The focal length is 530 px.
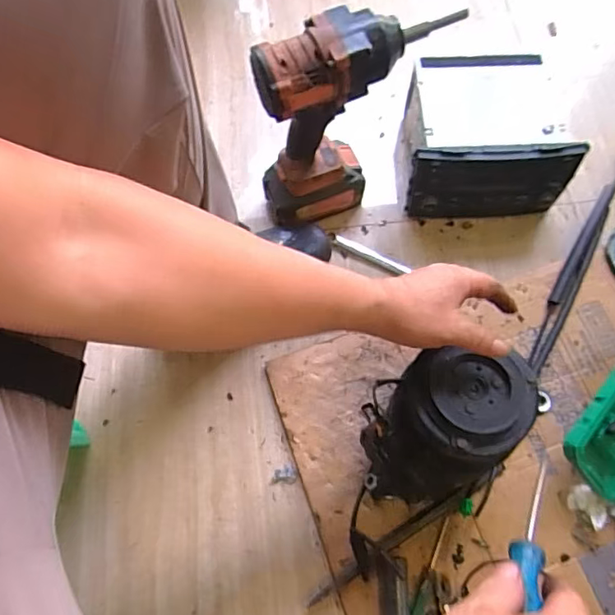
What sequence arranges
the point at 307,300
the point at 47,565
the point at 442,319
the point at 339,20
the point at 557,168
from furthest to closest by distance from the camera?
the point at 557,168
the point at 339,20
the point at 442,319
the point at 307,300
the point at 47,565

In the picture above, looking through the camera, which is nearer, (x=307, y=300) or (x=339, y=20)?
(x=307, y=300)

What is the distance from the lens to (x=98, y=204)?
0.955 feet

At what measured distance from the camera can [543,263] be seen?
72.5 cm

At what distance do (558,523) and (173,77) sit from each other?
604mm

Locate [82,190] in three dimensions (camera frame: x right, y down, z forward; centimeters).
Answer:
(-12.2, -6.3, 28.8)

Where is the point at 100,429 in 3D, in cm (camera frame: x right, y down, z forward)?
(-25.5, 15.1, 65.6)

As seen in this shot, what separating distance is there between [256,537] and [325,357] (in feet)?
0.747

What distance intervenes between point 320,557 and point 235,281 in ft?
1.326

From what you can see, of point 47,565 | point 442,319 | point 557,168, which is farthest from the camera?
point 557,168

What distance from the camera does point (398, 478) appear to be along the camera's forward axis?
51.7cm

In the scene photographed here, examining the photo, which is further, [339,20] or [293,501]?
[293,501]

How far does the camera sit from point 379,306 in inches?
16.02

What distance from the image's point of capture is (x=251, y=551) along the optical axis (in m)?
0.606

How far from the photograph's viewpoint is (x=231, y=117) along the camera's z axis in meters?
0.841

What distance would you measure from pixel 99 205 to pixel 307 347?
1.395ft

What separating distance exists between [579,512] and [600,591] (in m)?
0.083

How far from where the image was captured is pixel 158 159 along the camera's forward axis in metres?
0.342

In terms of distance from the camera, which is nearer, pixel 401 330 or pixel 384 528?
pixel 401 330

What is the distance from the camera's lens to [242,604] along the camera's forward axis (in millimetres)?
588

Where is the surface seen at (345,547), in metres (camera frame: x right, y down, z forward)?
(0.043, 0.270, 0.598)

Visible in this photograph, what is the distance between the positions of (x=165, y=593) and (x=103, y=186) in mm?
489

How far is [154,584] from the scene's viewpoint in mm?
597
